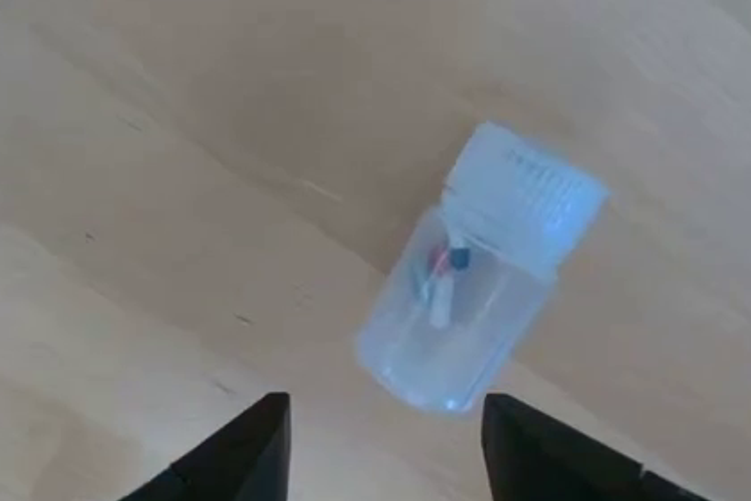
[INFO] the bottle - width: 1.5 inches
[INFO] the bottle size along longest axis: 3.0 inches
